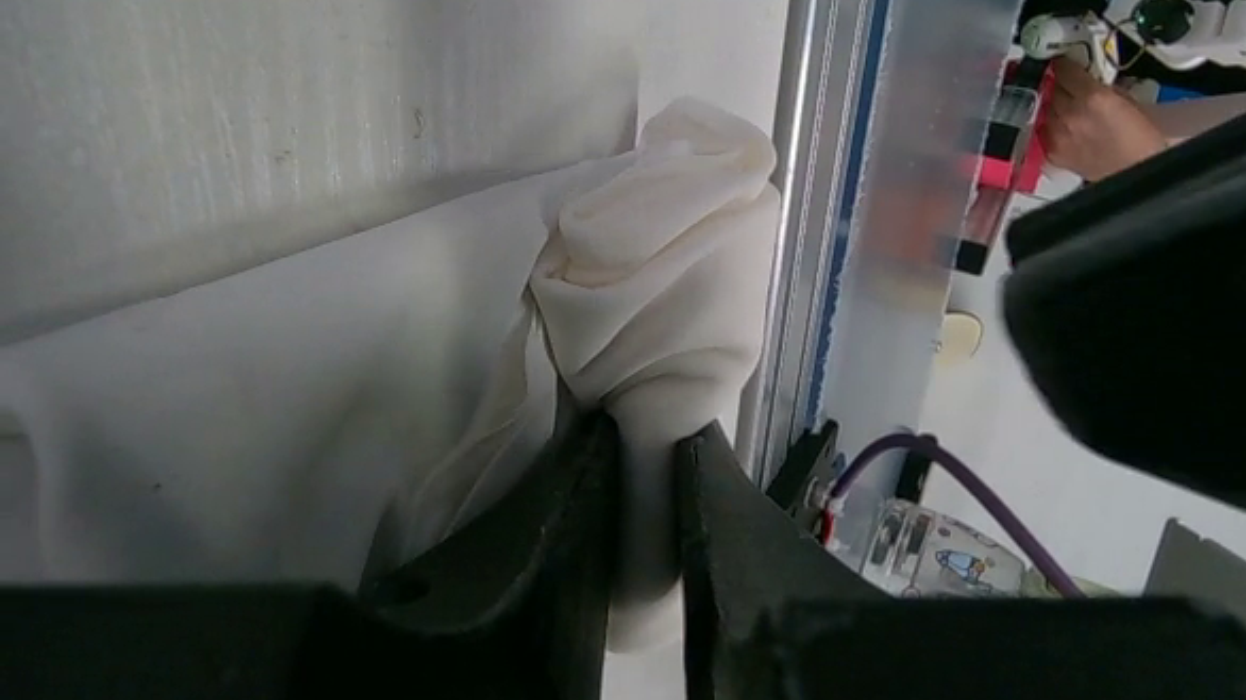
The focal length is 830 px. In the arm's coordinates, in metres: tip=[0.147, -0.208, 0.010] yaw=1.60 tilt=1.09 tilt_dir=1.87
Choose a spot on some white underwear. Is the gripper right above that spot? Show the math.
White underwear: pixel (649, 267)
Where the gripper would land: (612, 404)
Offset right in the picture ≈ -0.008 m (as if seen from straight overhead; perspective puts the point's pixel right of the landing spot)
Offset up in the picture ≈ 0.038 m
Picture right, in the arm's axes = (cos(yaw), sin(yaw)) = (cos(1.60), sin(1.60)) = (-0.029, 1.000)
Picture up, in the arm's axes = (-sin(yaw), cos(yaw)) = (-1.000, -0.029)
Move = offset right × picture right + offset up × picture up = -0.008 × (-0.029, 1.000) + 0.038 × (-1.000, -0.029) = (-0.038, -0.009) m
New position = tip + move = (0.147, -0.208) + (-0.038, -0.009) = (0.109, -0.217) m
Length of the move = √((-0.038)² + (-0.009)²) = 0.039 m
Lined up (within 0.02 m)? 0.039 ≥ 0.02, so no
